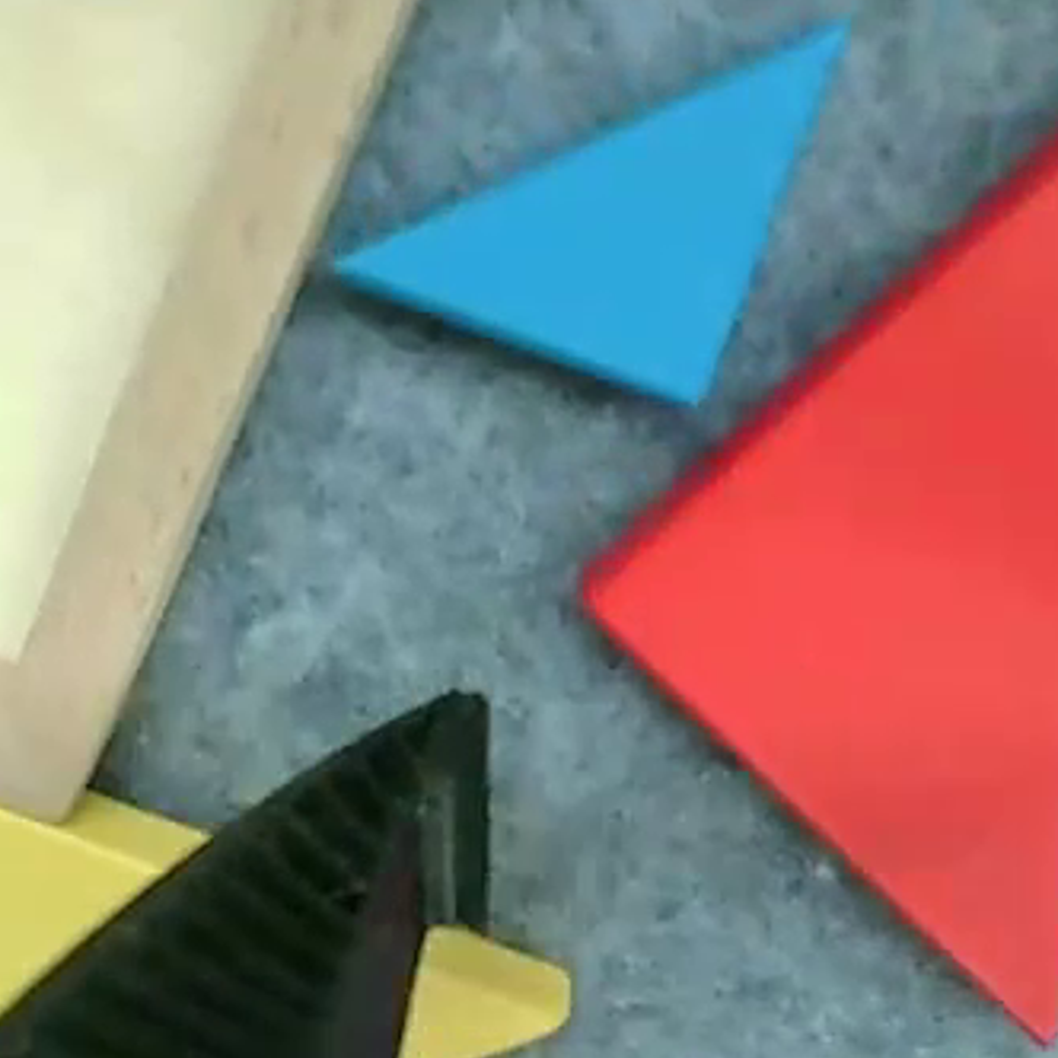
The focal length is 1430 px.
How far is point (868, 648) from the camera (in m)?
0.132
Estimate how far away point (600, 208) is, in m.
0.121
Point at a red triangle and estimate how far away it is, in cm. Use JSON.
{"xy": [874, 591], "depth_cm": 13.0}
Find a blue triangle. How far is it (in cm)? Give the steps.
Pixel: (603, 259)
Edge pixels: (590, 145), (706, 390)
Apparent span = √((706 - 590)² + (390 - 145)²) = 271 px
True span ≈ 2.3 cm
Distance = focal length × true span / apparent span = 1430 × 2.3 / 271 = 12.1 cm
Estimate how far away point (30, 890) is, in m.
0.138
